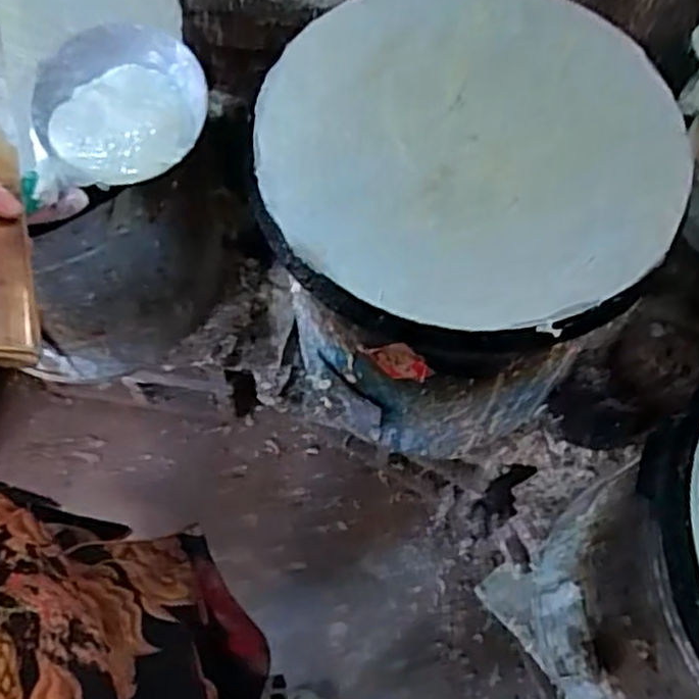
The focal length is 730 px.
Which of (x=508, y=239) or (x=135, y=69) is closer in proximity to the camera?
(x=135, y=69)

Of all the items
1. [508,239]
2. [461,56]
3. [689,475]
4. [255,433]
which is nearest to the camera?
[689,475]

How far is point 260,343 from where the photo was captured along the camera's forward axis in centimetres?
102.3

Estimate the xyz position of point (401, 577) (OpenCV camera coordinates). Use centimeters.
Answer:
(9.4, 41.0, 129.4)

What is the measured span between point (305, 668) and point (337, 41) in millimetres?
986

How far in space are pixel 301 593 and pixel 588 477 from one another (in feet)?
1.957

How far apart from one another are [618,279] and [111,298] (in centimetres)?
53.2

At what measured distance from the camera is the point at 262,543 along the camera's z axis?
4.323ft

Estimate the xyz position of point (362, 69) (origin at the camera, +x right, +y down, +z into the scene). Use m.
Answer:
(0.012, -0.255, 0.679)

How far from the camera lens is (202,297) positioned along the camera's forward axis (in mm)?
1013

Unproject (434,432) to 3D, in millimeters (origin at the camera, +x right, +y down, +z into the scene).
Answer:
(101, 99, 866)

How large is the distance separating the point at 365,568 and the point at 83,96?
1030mm

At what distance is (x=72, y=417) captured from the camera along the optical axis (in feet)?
4.788

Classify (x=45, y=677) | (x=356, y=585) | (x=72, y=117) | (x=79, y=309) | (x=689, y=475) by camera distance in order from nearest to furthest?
1. (x=45, y=677)
2. (x=72, y=117)
3. (x=689, y=475)
4. (x=79, y=309)
5. (x=356, y=585)

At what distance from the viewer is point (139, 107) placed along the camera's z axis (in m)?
0.444

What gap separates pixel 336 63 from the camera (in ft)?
2.253

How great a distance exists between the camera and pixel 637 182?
634 mm

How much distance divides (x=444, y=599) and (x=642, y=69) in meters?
0.929

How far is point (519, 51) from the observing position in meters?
0.693

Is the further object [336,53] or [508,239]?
[336,53]

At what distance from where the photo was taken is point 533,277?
1.933 ft

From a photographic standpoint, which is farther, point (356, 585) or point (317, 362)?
point (356, 585)

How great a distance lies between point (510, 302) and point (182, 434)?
1.000m
